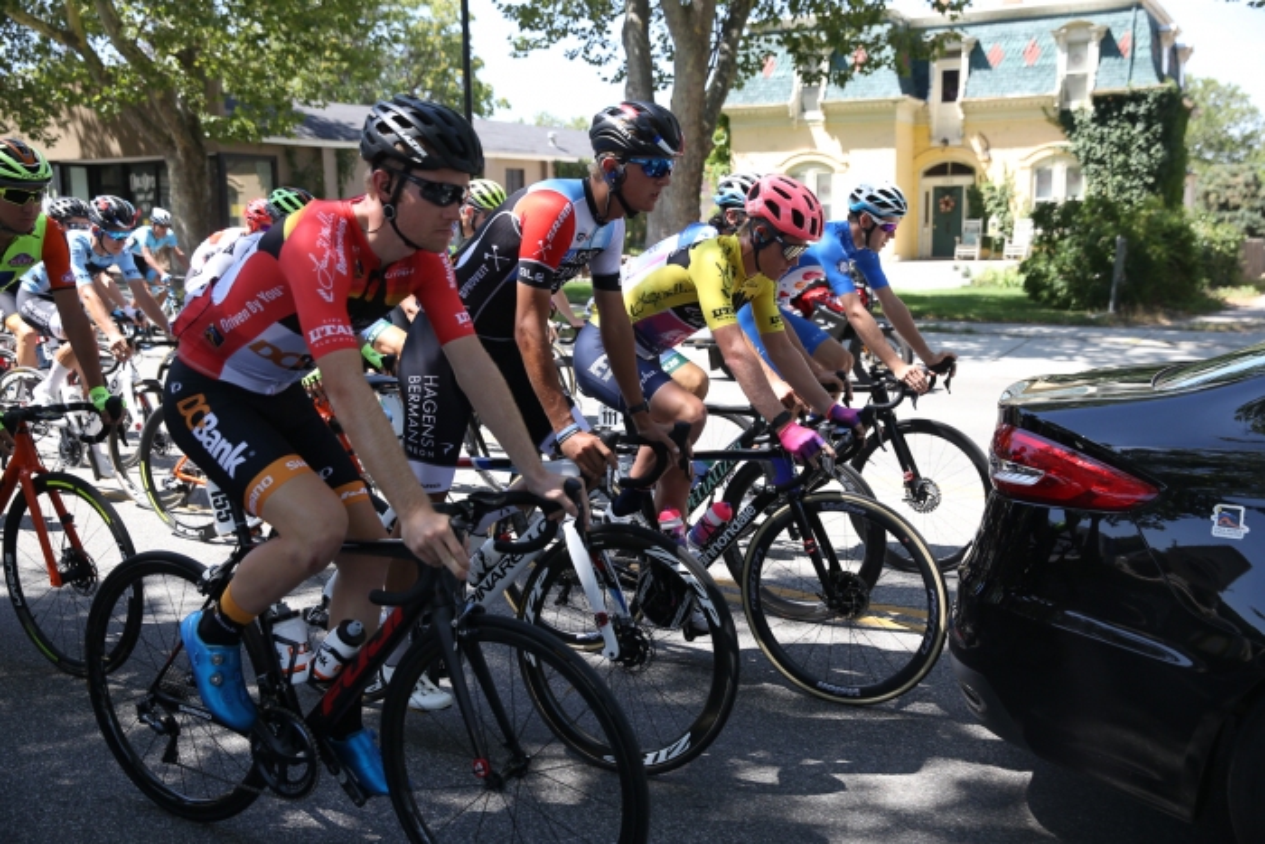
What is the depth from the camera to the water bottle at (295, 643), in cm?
349.8
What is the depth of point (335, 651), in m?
3.426
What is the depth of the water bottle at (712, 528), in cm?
496.9
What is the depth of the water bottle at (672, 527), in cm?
478.1
